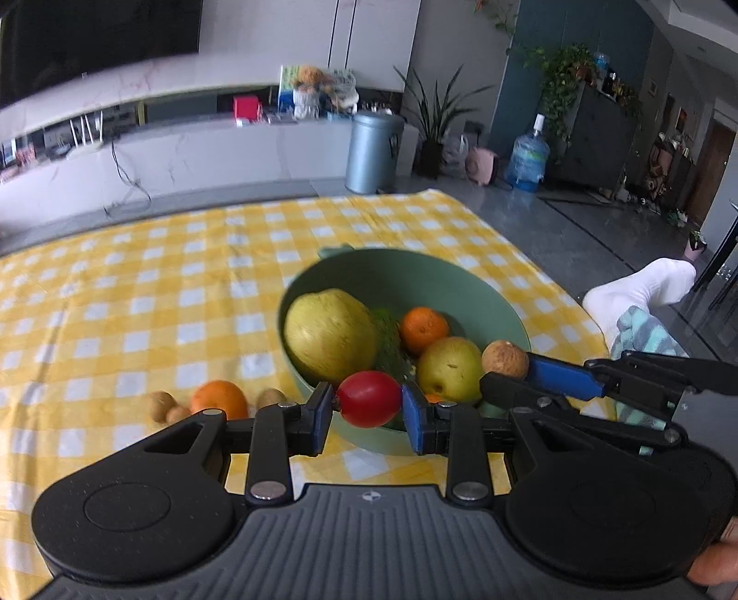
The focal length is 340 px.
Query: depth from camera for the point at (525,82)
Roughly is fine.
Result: 191 cm
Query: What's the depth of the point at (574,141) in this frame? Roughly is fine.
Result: 209 cm
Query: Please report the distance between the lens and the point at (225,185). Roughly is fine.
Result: 151 cm
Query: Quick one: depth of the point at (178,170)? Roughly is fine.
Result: 135 cm
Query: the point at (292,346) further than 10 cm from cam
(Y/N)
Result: Y
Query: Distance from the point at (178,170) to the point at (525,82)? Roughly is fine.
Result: 233 cm
